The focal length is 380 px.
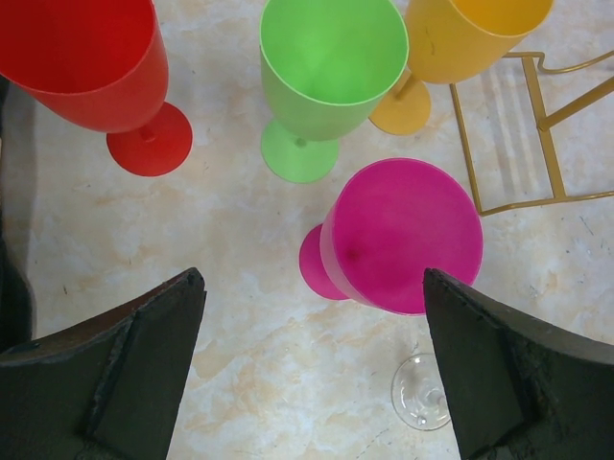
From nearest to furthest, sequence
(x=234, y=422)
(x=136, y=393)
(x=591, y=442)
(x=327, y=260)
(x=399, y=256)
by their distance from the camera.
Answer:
1. (x=591, y=442)
2. (x=136, y=393)
3. (x=327, y=260)
4. (x=399, y=256)
5. (x=234, y=422)

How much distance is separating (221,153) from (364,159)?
13.9 cm

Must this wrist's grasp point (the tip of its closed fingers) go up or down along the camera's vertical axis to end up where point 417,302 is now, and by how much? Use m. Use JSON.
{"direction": "down", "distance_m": 0.021}

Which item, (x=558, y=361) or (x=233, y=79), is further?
(x=233, y=79)

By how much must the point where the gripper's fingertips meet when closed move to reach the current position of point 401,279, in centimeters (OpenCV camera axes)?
(5.9, 1.4, 10.2)

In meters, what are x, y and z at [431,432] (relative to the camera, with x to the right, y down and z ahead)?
(0.110, 0.187, 0.344)

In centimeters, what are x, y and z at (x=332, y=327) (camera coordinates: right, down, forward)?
(1.9, 8.9, 34.4)

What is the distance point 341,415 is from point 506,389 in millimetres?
282

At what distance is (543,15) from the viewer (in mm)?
232

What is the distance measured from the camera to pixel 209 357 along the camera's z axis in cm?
32.4

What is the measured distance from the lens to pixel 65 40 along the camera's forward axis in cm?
22.8

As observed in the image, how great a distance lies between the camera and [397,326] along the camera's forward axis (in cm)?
35.3

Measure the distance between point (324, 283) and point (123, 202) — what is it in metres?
0.20

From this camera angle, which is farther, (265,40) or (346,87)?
(346,87)

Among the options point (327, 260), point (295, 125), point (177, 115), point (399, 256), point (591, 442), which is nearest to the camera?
point (591, 442)

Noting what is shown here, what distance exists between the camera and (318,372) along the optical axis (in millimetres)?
336

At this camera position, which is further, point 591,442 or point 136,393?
point 136,393

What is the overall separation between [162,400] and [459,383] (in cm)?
8.8

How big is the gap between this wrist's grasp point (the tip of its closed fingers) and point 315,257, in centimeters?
19.8

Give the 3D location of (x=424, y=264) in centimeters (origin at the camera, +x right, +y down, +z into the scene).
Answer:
(7.2, 2.2, 23.8)

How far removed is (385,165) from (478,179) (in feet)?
0.76

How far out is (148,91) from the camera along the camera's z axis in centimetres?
21.2

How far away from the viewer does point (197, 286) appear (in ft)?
0.45

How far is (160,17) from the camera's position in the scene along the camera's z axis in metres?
0.36

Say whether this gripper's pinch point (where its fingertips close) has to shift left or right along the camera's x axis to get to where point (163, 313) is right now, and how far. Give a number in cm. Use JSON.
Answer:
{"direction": "left", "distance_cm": 4.4}

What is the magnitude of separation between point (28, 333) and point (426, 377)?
345 mm

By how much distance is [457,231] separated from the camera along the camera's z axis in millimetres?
211
